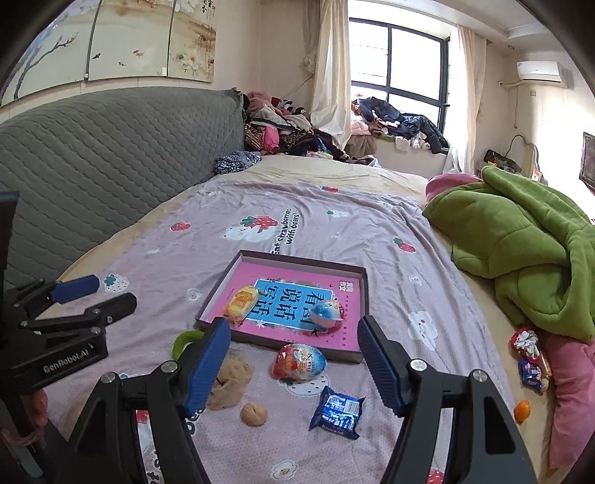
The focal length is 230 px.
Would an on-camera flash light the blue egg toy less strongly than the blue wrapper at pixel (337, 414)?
Yes.
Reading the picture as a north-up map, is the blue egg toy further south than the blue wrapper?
No.
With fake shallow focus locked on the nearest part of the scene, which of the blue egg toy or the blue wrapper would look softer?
The blue egg toy.
